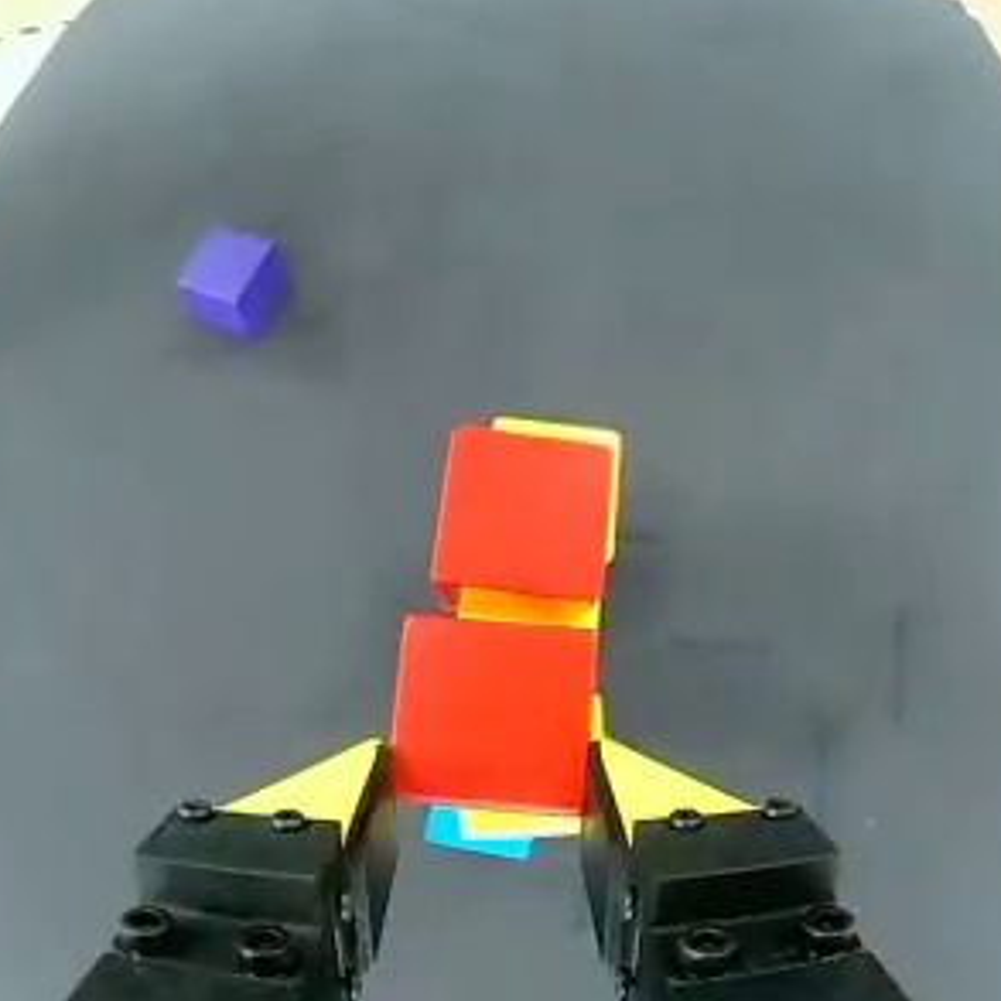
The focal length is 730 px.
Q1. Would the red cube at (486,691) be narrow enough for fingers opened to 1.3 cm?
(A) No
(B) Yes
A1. (A)

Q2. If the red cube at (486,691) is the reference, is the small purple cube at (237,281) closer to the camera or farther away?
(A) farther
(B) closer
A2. (A)

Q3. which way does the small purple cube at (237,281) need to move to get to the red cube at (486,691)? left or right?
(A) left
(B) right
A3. (B)

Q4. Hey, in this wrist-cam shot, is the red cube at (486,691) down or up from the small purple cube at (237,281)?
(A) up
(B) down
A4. (B)

